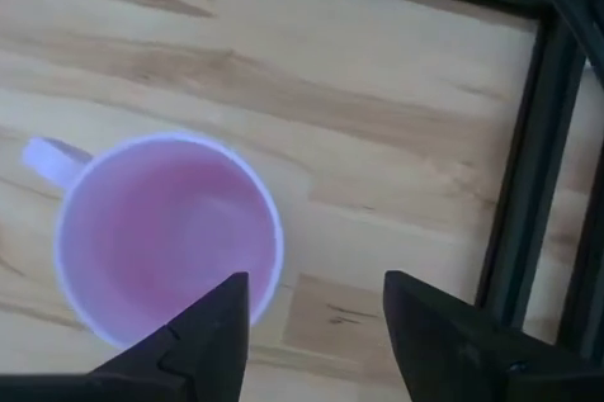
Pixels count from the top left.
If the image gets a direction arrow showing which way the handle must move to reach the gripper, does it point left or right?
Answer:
Right
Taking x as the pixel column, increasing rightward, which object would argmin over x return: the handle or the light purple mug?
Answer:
The handle
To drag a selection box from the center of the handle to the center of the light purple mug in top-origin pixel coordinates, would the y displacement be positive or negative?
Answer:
Positive
